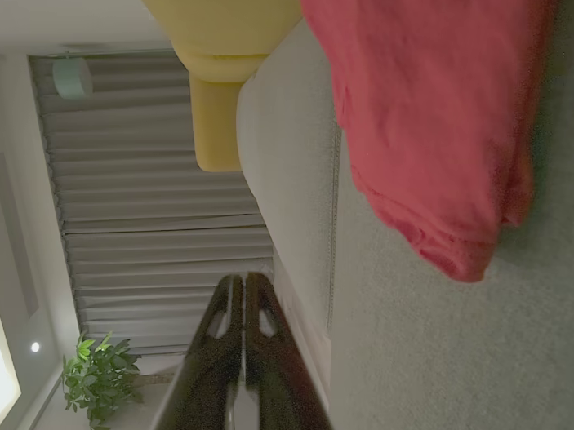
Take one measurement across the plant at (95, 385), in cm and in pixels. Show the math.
Actual size: about 58.5 cm
Edge pixels: (63, 389), (133, 381)
Size in pixels = sqrt((133 - 63)^2 + (389 - 381)^2) = 70 px
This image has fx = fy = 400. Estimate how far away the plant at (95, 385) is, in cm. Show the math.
Distance from the camera = focal length * actual size / size in pixels = 400 * 58.5 / 70 = 334.3 cm
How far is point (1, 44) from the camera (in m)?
2.804
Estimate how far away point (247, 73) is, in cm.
195.1
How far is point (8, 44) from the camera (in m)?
2.816
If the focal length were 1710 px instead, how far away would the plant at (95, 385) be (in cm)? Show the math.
Distance from the camera = focal length * actual size / size in pixels = 1710 * 58.5 / 70 = 1429.1 cm
